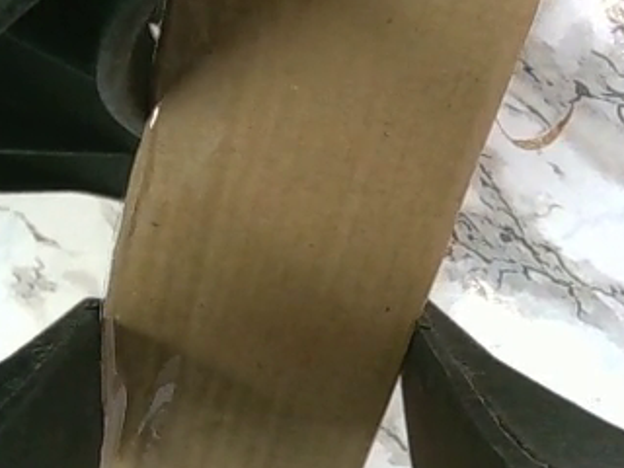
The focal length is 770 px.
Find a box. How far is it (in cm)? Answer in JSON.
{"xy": [350, 24], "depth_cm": 11.1}
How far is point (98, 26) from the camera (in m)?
0.087
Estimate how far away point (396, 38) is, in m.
0.110
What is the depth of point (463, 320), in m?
0.227
